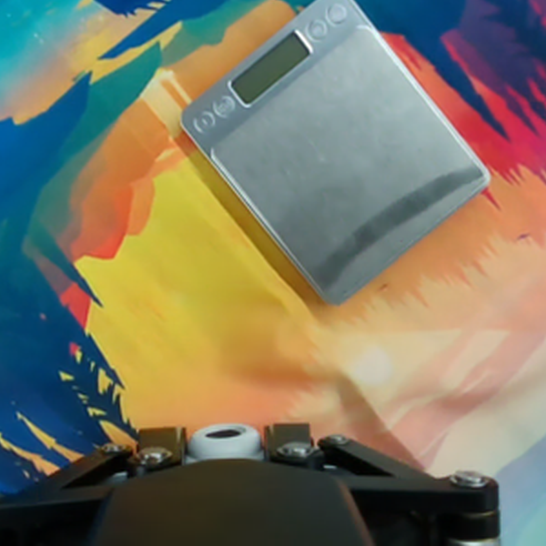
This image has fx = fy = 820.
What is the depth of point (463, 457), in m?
0.445
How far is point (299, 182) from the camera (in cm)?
42.0
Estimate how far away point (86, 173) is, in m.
0.426
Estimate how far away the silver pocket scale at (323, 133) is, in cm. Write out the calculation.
Physical size ≈ 12.8 cm
Edge pixels: (256, 50), (414, 244)
Apparent size = sqrt((414 - 256)^2 + (244 - 50)^2) = 250 px
Depth = focal length * physical size / apparent size = 820 * 12.8 / 250 = 42.0 cm
